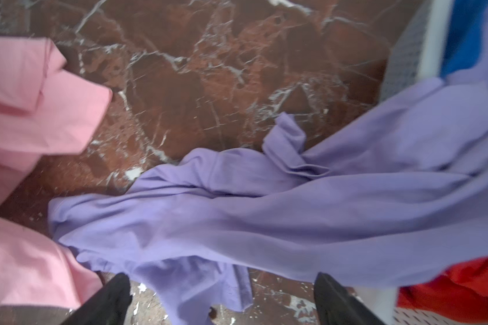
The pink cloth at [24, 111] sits 317 millimeters from the gripper's fingertips.
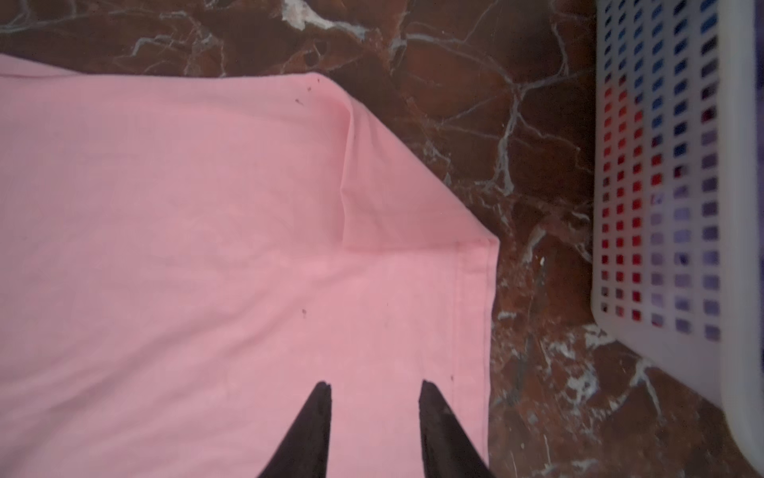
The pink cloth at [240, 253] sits 137 millimeters from the gripper's fingertips.
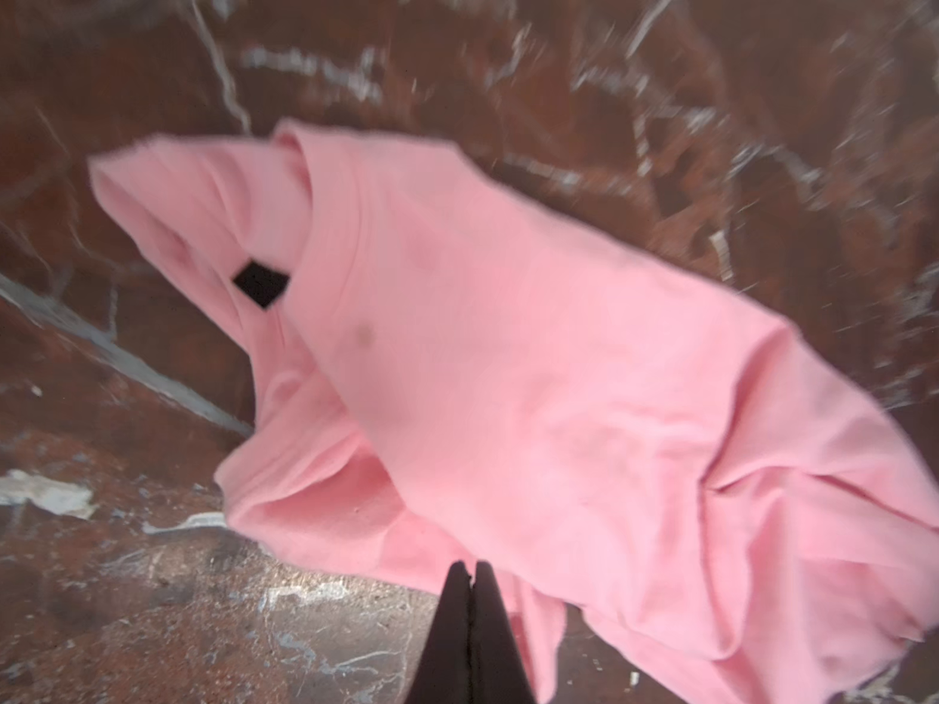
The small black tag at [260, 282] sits 127 millimeters from the gripper's fingertips.
